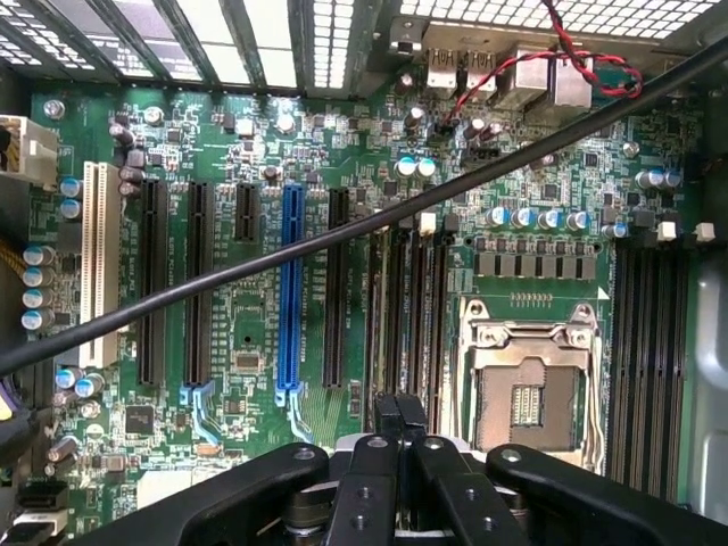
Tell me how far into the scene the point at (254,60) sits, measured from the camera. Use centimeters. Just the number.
17.4

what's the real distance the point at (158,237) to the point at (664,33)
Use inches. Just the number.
9.0

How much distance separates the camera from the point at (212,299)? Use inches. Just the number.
8.1

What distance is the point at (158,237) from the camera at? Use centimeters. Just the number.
19.7

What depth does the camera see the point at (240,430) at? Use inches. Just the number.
8.1

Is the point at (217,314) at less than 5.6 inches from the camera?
No.

